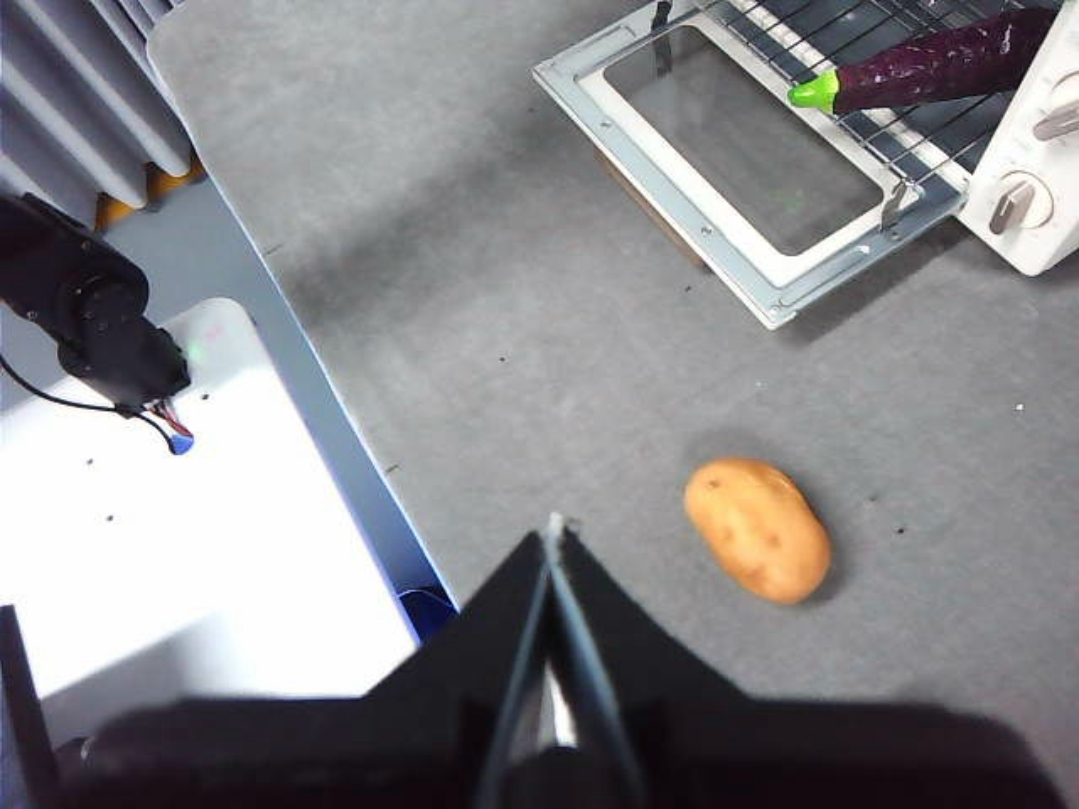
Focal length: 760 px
Filling the blank in 'the green cap at (815,93) is to the ___ of the eggplant', which word makes it true, left or right?
Options: right | left
left
Would lifting the potato straight up in the picture leave it on the right side of the image?
Options: no | yes
yes
Viewed from the camera, which direction does the eggplant move if it trades places with the potato: right or left?
Options: left | right
left
